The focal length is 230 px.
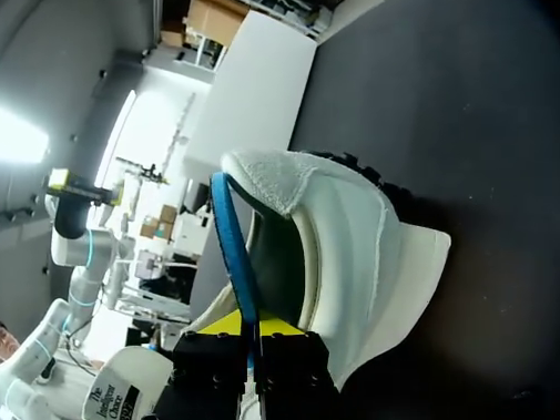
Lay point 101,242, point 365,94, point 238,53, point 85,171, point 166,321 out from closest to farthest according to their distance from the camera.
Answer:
point 365,94 < point 238,53 < point 101,242 < point 166,321 < point 85,171

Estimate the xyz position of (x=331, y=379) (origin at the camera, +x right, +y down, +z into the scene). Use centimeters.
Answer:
(1.9, 5.7, 6.3)

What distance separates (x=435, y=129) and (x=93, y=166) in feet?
17.226

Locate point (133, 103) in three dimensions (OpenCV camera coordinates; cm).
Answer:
(-291.1, -227.9, 379.1)

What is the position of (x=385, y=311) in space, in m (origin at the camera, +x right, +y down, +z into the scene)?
(0.055, 0.050, 0.103)

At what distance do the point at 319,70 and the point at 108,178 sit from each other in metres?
4.951

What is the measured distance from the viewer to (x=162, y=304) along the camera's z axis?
1.841 m

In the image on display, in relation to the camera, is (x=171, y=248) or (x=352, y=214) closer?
(x=352, y=214)

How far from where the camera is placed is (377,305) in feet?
0.317

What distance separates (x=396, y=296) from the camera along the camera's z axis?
0.105 metres

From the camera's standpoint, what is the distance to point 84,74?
2590mm

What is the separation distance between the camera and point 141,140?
3.974m

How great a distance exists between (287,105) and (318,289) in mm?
323

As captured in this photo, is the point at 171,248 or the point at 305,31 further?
the point at 171,248

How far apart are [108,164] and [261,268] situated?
5.068 metres

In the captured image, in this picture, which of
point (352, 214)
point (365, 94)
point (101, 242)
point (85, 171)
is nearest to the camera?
point (352, 214)

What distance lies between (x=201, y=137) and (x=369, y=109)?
0.690ft

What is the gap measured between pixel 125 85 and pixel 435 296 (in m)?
5.482

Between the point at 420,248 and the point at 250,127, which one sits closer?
the point at 420,248

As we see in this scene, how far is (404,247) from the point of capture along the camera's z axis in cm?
11.1

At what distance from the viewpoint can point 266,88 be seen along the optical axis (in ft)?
1.075

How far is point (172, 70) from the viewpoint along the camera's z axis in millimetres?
3967

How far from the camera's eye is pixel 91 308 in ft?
1.625
